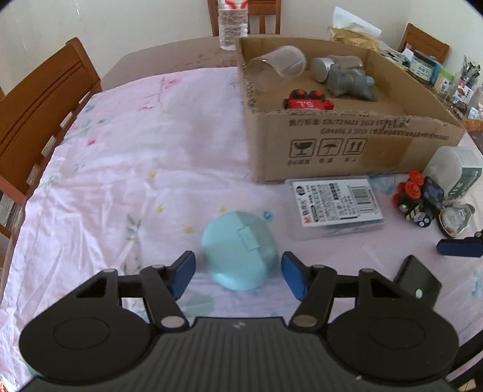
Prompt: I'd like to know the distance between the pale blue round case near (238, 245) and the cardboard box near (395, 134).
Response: 0.160 m

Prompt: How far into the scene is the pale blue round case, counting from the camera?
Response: 0.140 m

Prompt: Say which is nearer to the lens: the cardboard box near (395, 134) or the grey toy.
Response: The cardboard box

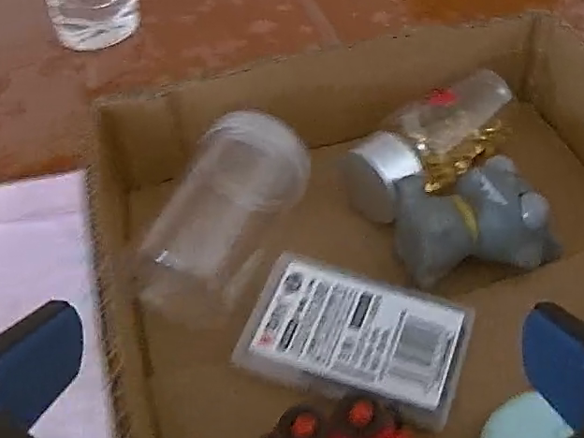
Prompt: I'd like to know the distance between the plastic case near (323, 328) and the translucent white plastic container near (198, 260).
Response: 0.057 m

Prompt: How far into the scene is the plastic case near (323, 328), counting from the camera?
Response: 0.270 m

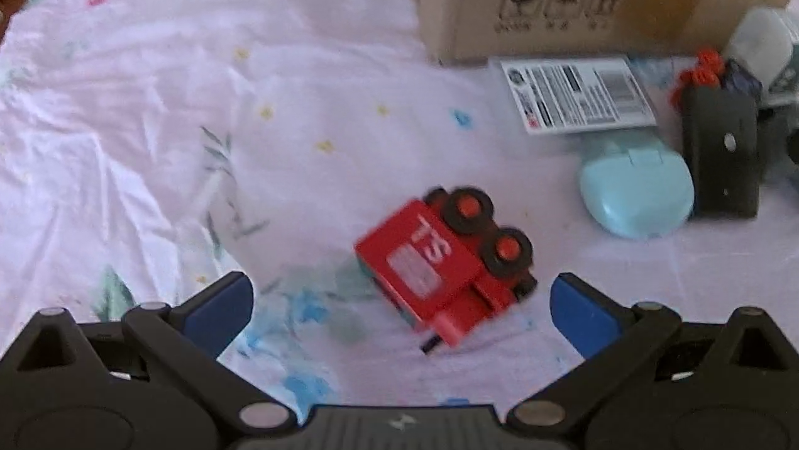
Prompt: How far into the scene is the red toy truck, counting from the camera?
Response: 0.153 m

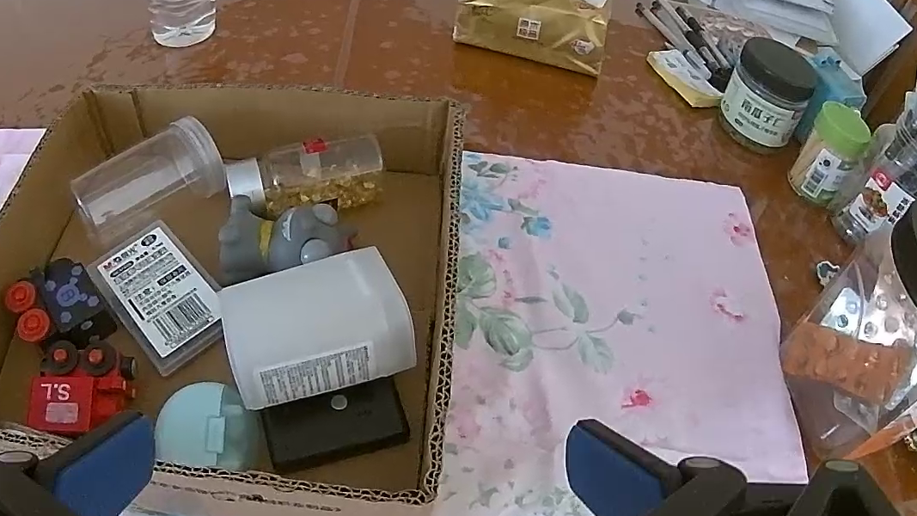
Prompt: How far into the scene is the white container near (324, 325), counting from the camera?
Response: 0.282 m

